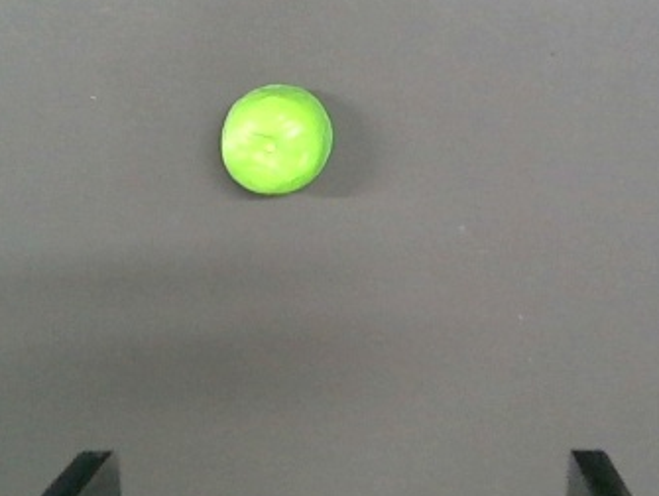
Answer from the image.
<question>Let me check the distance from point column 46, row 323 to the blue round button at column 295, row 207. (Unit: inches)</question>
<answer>There isn't a blue round button in this view.</answer>
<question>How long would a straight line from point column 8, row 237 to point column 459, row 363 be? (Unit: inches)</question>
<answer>approx 14.4 inches</answer>
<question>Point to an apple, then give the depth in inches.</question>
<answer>column 276, row 142, 20.0 inches</answer>
